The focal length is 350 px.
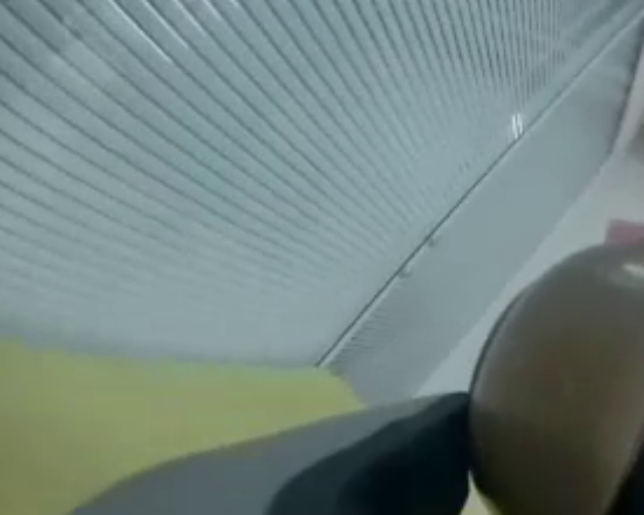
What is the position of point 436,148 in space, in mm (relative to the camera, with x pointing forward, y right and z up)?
(646, 211, 214)

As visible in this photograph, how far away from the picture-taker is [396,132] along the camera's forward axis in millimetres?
568

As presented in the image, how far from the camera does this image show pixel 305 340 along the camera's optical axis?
81.3cm

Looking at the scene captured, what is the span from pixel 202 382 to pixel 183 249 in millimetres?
229

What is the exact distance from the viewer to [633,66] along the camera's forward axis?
0.882 meters

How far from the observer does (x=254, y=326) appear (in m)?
0.691

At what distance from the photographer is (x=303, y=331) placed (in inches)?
31.05

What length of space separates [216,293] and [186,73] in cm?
32.8

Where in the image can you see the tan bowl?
[586, 373]

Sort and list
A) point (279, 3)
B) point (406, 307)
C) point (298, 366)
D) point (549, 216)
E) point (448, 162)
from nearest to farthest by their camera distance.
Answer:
point (279, 3), point (448, 162), point (298, 366), point (406, 307), point (549, 216)

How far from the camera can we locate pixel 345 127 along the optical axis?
0.511 metres

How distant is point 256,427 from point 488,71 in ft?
2.455

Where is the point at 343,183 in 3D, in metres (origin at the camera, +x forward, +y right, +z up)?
(0.586, 0.031, 0.119)

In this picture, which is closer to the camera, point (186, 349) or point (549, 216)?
point (186, 349)

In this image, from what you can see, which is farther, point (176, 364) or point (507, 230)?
point (507, 230)

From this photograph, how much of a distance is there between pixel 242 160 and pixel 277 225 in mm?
133

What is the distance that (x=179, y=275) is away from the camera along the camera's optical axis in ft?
1.737

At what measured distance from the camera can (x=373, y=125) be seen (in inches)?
21.01
